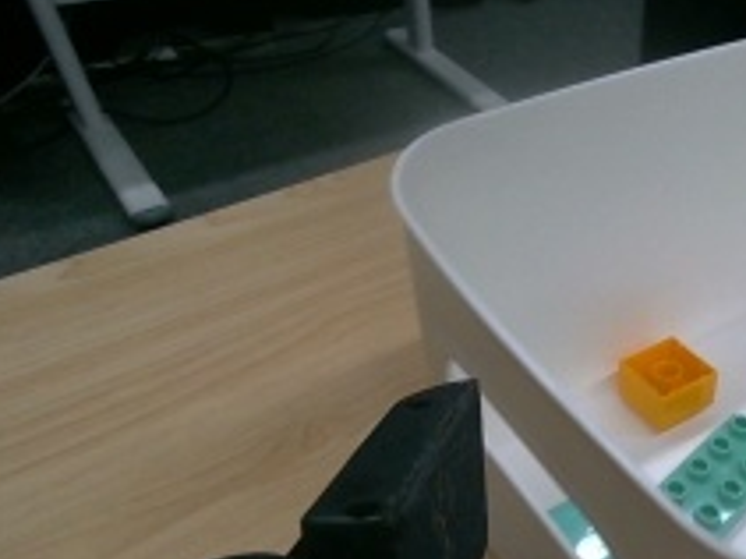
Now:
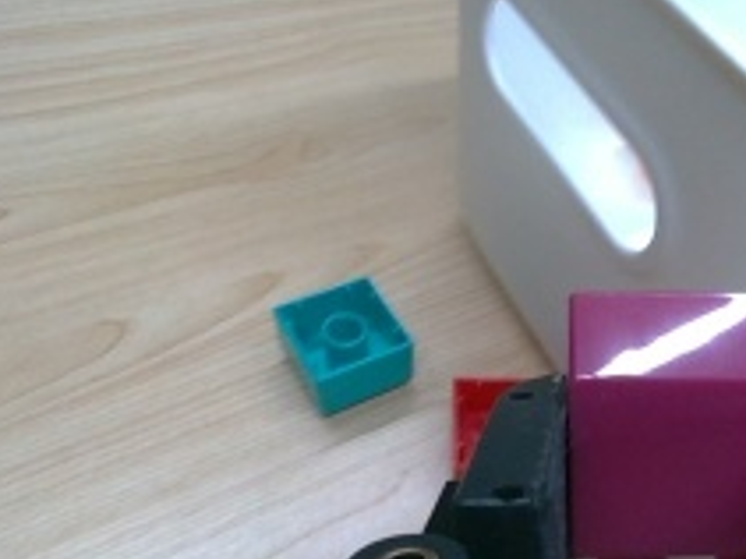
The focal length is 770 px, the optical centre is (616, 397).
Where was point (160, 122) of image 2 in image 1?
[172, 437]
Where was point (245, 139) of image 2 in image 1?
[250, 440]
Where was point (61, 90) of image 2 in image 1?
[83, 422]
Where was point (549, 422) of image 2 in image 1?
on the gripper
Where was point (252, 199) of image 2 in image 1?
[262, 504]
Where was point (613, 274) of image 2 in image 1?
out of view
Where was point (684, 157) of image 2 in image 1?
[632, 547]
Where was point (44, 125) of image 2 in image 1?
[69, 463]
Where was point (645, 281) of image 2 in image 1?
out of view
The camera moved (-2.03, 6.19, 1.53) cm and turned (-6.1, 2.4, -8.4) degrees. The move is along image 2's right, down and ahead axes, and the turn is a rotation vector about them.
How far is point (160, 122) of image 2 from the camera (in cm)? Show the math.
Match in image 1: (172, 437)
Lens distortion: small
With the camera's turn undone = (172, 437) rotated by (6.1, -2.4, 8.4) degrees = (131, 285)
Parallax in y = 285 - 122 = 163 px
Pixels from centre = 285 - 397 = -112 px
Depth = (focal length * move down - pixels from centre * move ahead) / parallax = (770 * 6.19 - (-112) * 1.53) / 163 = (4766.3 - (-171.36)) / 163 = 4937.66 / 163 = 30.3 cm
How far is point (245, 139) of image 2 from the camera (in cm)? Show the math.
Match in image 1: (250, 440)
Lens distortion: small
With the camera's turn undone = (250, 440) rotated by (6.1, -2.4, 8.4) degrees = (212, 301)
Parallax in y = 301 - 139 = 162 px
Pixels from centre = 301 - 397 = -96 px
Depth = (focal length * move down - pixels from centre * move ahead) / parallax = (770 * 6.19 - (-96) * 1.53) / 162 = (4766.3 - (-146.88)) / 162 = 4913.18 / 162 = 30.3 cm
